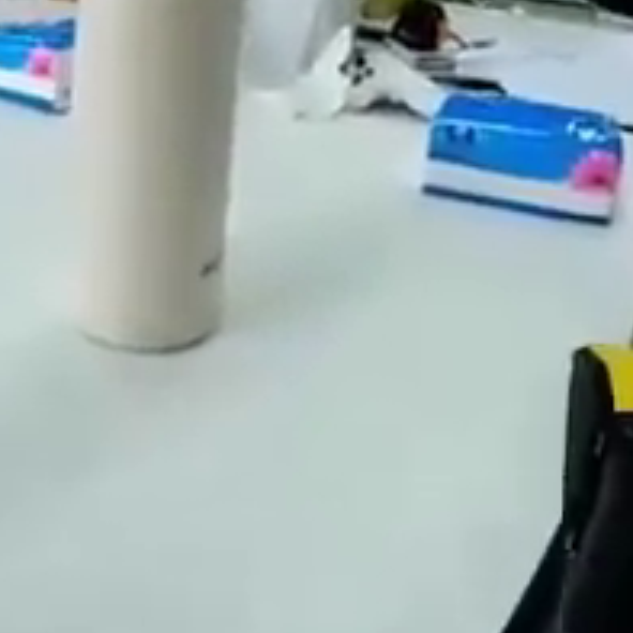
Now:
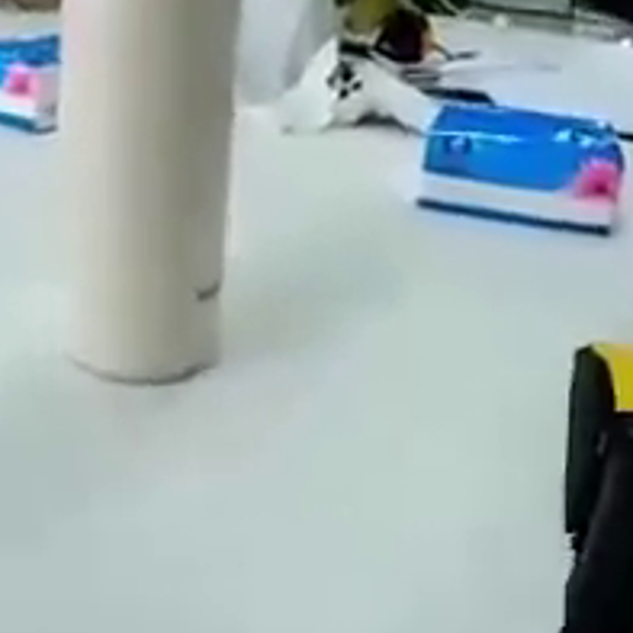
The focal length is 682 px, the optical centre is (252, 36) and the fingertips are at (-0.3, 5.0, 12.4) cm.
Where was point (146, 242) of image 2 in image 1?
[153, 223]
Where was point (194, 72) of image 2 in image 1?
[198, 66]
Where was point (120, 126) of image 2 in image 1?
[128, 116]
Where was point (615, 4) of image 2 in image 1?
[621, 2]
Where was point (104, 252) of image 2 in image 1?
[113, 229]
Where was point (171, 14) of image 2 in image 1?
[177, 11]
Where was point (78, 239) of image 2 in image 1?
[89, 217]
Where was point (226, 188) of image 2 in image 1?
[228, 171]
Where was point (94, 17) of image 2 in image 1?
[106, 11]
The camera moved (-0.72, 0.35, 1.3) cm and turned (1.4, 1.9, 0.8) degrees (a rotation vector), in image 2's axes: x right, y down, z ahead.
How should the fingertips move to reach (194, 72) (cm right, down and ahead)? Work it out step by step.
In image 1: (198, 66)
Lens distortion: small
Without the rotation = (198, 66) rotated by (-1.4, -1.9, -0.8) degrees = (176, 84)
Parallax in x = 176 − 194 = -18 px
Pixels from centre = 176 − 252 = -76 px
Depth = (focal length × move right − pixels from centre × move ahead) ÷ parallax = (682 × (-0.72) − (-76) × 1.3) ÷ (-18) = (-491.04 − (-98.8)) ÷ (-18) = -392.24 ÷ (-18) = 21.8 cm
Right of the camera = (x − centre x) × depth ÷ focal length = (194 − 252) × 21.8 ÷ 682 = -1.9 cm
Down from the camera = (y − centre y) × depth ÷ focal length = (72 − 36) × 21.8 ÷ 682 = 1.2 cm
From the fingertips = (right, down, depth) − fingertips = (-1.9, 1.2, 21.8) − (-0.3, 5.0, 12.4) = (-1.6, -3.8, 9.4) cm
Would the fingertips close on that exact spot? no
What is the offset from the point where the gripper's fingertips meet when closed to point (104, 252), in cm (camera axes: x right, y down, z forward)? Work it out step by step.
In image 1: (113, 229)
Lens distortion: significant, but it mostly cancels in the depth
Without the rotation = (113, 229) rotated by (-1.4, -1.9, -0.8) degrees = (91, 251)
Parallax in x = 91 − 104 = -13 px
Pixels from centre = 91 − 252 = -161 px
Depth = (focal length × move right − pixels from centre × move ahead) ÷ parallax = (682 × (-0.72) − (-161) × 1.3) ÷ (-13) = (-491.04 − (-209.3)) ÷ (-13) = -281.74 ÷ (-13) = 21.7 cm
Right of the camera ≈ -5.0 cm
Down from the camera ≈ 7.2 cm
From the fingertips = (right, down, depth) − fingertips = (-5.0, 7.2, 21.7) − (-0.3, 5.0, 12.4) = (-4.7, 2.2, 9.3) cm
Would the fingertips close on that exact spot? no
